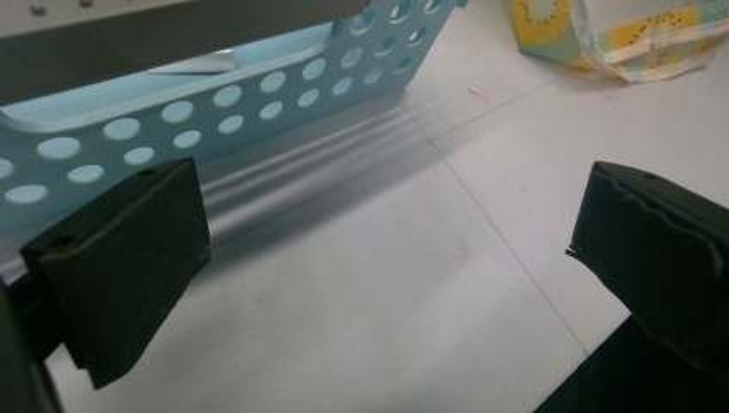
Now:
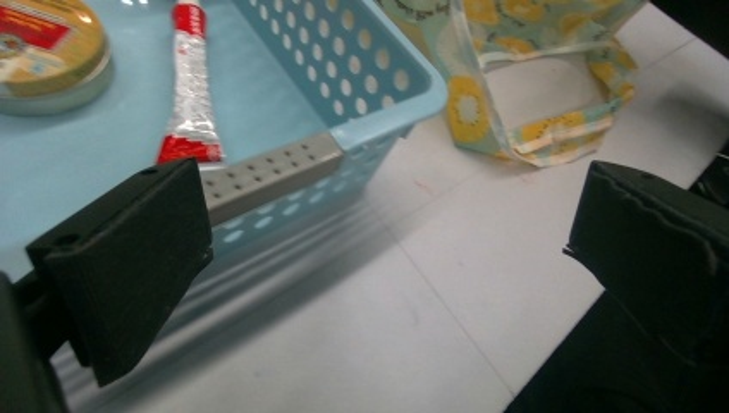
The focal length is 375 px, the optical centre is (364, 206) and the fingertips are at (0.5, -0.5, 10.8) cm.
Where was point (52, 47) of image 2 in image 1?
out of view
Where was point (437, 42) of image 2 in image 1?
out of view
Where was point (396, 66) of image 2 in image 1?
out of view
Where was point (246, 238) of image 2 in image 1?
[250, 133]
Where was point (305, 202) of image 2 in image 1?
[326, 90]
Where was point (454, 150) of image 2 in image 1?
[519, 56]
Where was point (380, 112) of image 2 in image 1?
out of view
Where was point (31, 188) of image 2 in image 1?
out of view
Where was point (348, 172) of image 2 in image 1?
[384, 52]
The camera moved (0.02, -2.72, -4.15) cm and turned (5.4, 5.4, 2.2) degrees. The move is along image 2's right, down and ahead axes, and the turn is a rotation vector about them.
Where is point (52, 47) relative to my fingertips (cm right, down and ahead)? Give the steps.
Same point in image 1: out of view, so can't triangulate
Depth ~ 18.1 cm
Right of the camera ~ -15.3 cm
Down from the camera ~ -7.8 cm
Offset = (right, down, depth) - fingertips = (-15.3, -7.8, 18.1) - (0.5, -0.5, 10.8) = (-15.8, -7.3, 7.3) cm
Between the fingers? no
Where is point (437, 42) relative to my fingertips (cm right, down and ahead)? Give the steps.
Same point in image 1: out of view, so can't triangulate
Depth ~ 23.7 cm
Right of the camera = (x - centre x) * depth / focal length = (437 - 364) * 23.7 / 375 = 4.6 cm
Down from the camera = (y - centre y) * depth / focal length = (42 - 206) * 23.7 / 375 = -10.4 cm
Offset = (right, down, depth) - fingertips = (4.6, -10.4, 23.7) - (0.5, -0.5, 10.8) = (4.1, -9.9, 12.9) cm
Between the fingers? no
